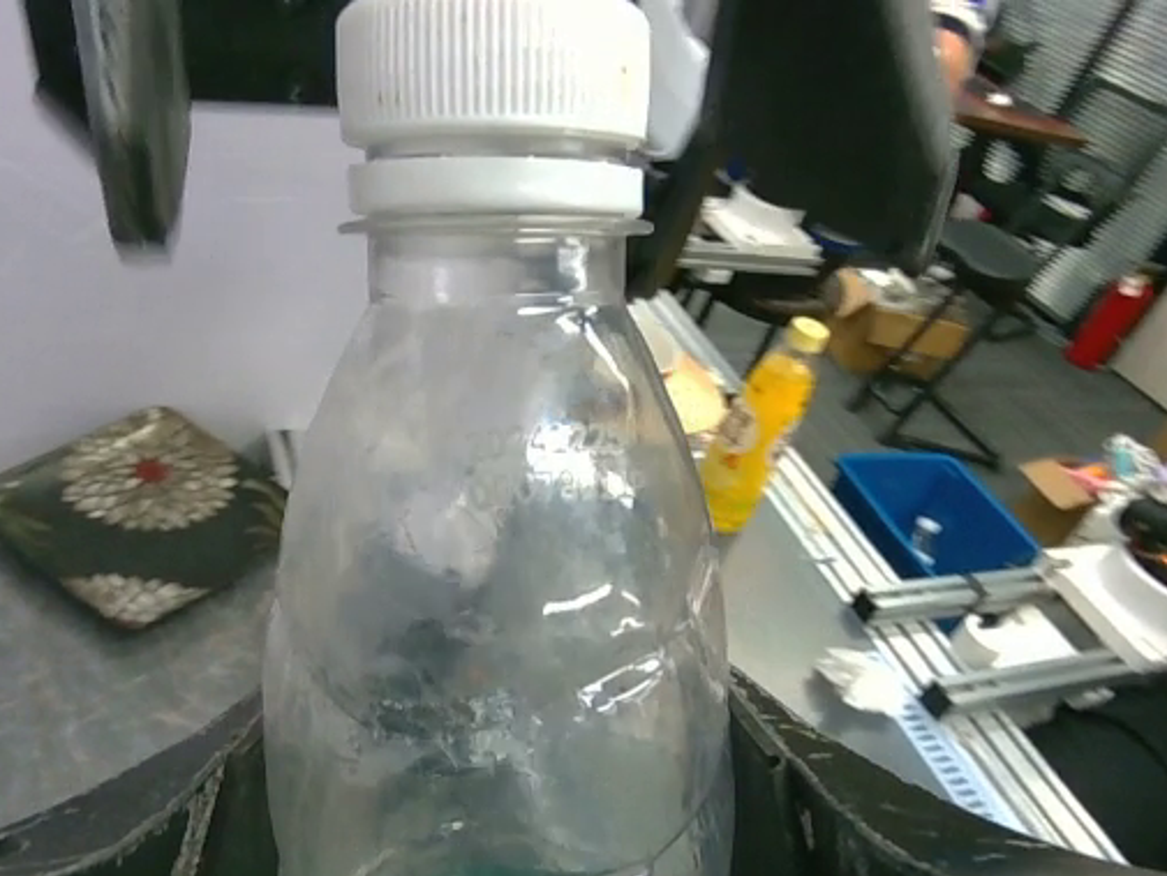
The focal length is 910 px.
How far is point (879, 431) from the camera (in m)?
2.785
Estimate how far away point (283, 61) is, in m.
0.155
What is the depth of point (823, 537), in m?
0.941
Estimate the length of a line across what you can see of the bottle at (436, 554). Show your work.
True span ≈ 4.8 cm
Endpoints: (280, 554), (715, 554)
Span in the image = 715 - 280 = 435 px
